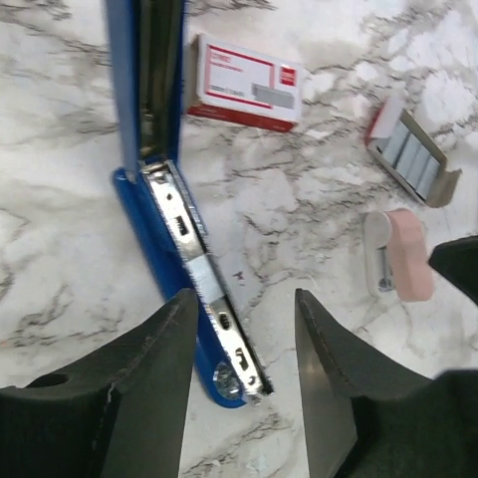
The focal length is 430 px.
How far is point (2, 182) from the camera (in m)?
0.198
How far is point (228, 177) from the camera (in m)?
0.257
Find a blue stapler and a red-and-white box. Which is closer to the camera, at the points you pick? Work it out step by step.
Blue stapler: at (145, 20), depth ≈ 14.1 cm
Red-and-white box: at (245, 82), depth ≈ 24.3 cm
Compare the depths: 14.1 < 24.3
Closer to the camera: blue stapler
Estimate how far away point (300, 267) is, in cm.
28.5
